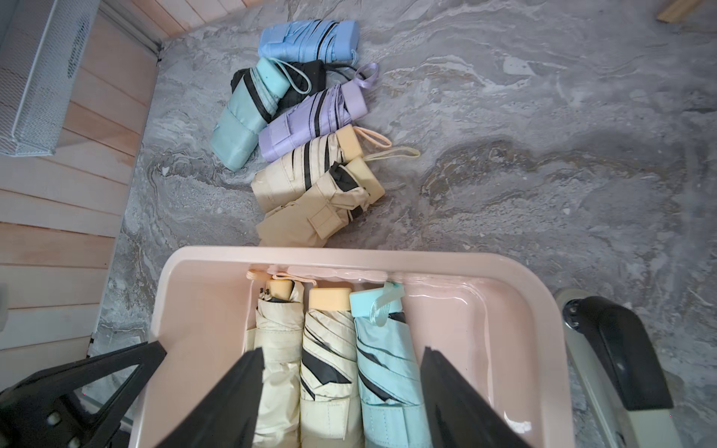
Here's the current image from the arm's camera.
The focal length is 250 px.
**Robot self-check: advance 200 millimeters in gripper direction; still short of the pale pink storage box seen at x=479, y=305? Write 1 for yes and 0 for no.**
0

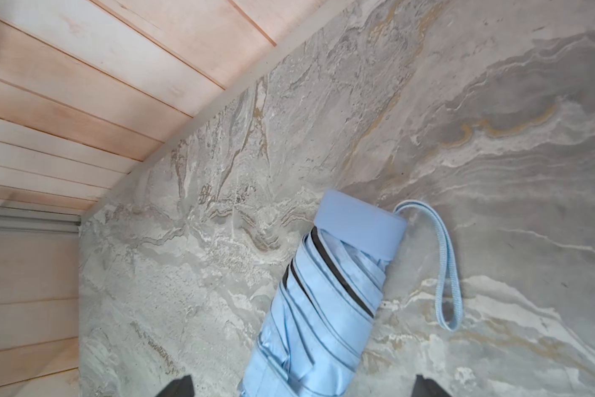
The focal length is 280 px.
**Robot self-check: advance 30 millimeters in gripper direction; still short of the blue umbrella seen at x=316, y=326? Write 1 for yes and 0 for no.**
1

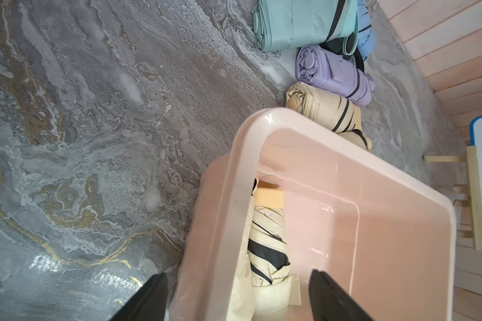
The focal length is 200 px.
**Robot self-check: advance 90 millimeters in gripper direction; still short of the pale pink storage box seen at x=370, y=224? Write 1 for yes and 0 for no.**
1

